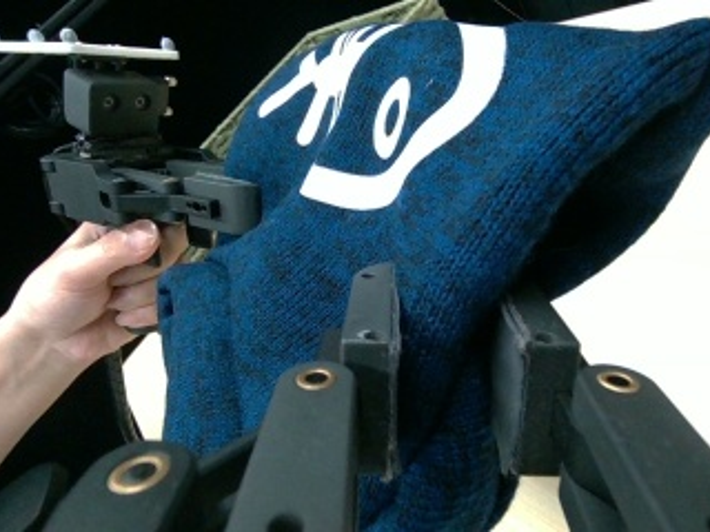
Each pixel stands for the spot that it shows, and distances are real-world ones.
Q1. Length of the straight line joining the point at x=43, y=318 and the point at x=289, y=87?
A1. 18.5 centimetres

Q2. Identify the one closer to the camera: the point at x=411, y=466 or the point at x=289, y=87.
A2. The point at x=411, y=466

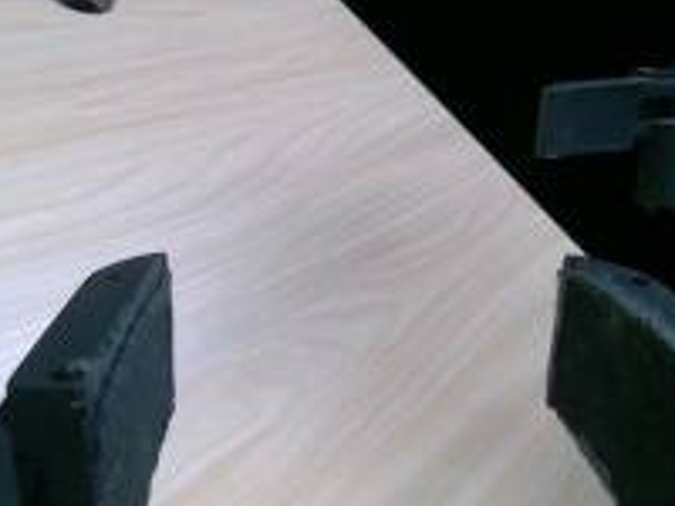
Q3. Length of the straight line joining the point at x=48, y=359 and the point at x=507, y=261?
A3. 45.9 centimetres

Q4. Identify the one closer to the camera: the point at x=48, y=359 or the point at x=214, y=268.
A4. The point at x=48, y=359

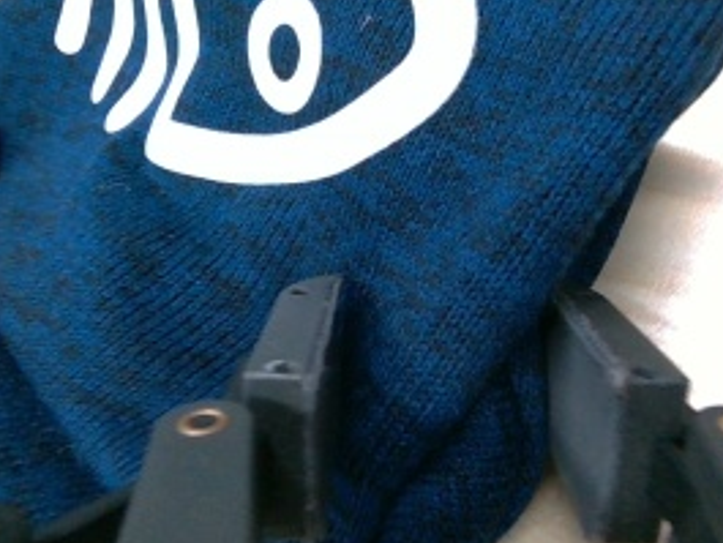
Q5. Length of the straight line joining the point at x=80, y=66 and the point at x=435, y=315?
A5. 12.7 centimetres

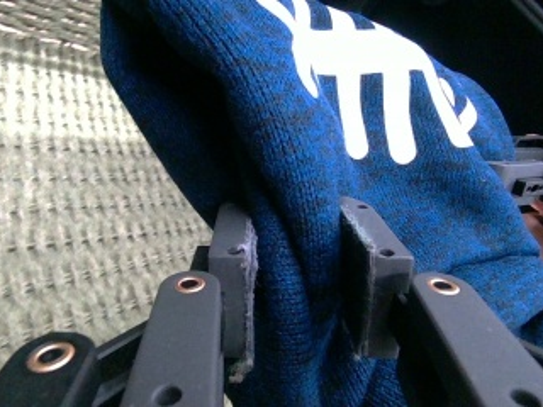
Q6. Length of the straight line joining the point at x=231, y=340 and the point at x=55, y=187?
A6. 22.2 centimetres

